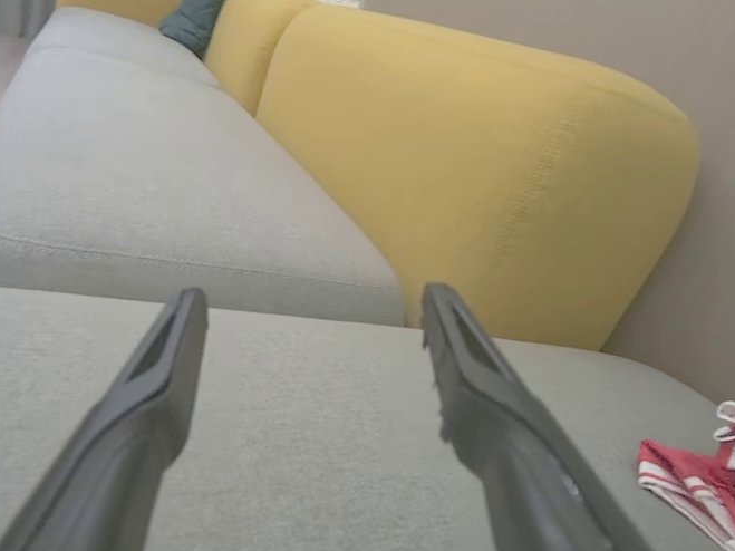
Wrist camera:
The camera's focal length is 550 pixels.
(1) Is the surface at (685, 550) or the yellow backrest at (467, 153) the nearer one?
(a) the yellow backrest at (467, 153)
(b) the surface at (685, 550)
Solution: (b) the surface at (685, 550)
(2) Is the surface at (97, 463) or the surface at (225, 271) the nearer one?
(a) the surface at (225, 271)
(b) the surface at (97, 463)
Solution: (b) the surface at (97, 463)
(3) Is the surface at (344, 162) or the surface at (715, 502) the nearer one?
(a) the surface at (344, 162)
(b) the surface at (715, 502)
Solution: (b) the surface at (715, 502)
(4) Is the surface at (617, 433) or the surface at (450, 521) the nearer one?
(a) the surface at (450, 521)
(b) the surface at (617, 433)
Solution: (a) the surface at (450, 521)
(5) How much is the distance from the surface at (617, 433) to the yellow backrest at (467, 153)?
(a) 40.3cm
(b) 80.9cm
(c) 20.1cm
Solution: (a) 40.3cm
(6) I'd like to know the distance between the surface at (344, 162) and the surface at (715, 502).
(a) 78.9cm
(b) 384.3cm
(c) 226.7cm
(d) 133.7cm
Solution: (a) 78.9cm
(7) what's the real distance the surface at (450, 521) to the surface at (225, 271)
(a) 8.2cm
(b) 37.6cm
(c) 17.5cm
Solution: (b) 37.6cm
